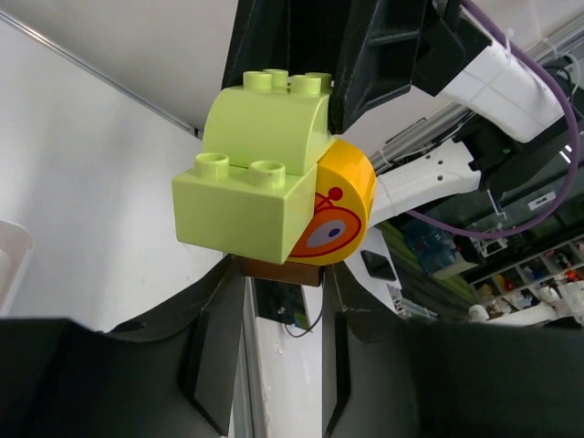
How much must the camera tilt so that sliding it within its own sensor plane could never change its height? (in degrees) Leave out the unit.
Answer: 62
